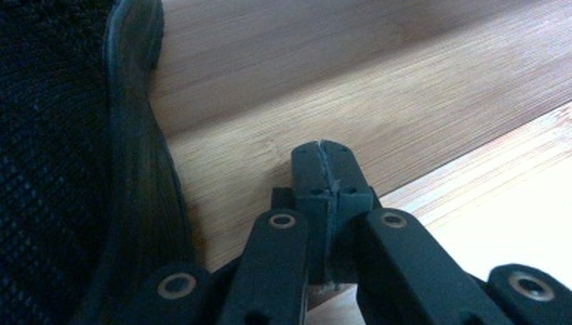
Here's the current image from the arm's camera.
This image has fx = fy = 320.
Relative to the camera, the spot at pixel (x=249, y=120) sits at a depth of 0.13 m.
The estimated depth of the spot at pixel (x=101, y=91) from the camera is 0.08 m.
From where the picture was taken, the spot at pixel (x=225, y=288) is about 0.06 m away.
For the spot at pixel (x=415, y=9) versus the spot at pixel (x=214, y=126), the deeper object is the spot at pixel (x=415, y=9).
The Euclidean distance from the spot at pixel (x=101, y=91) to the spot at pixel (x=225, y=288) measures 0.05 m.
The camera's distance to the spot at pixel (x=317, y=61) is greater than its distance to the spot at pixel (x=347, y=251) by 0.07 m.
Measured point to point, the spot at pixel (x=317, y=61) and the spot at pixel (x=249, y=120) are 0.05 m apart.
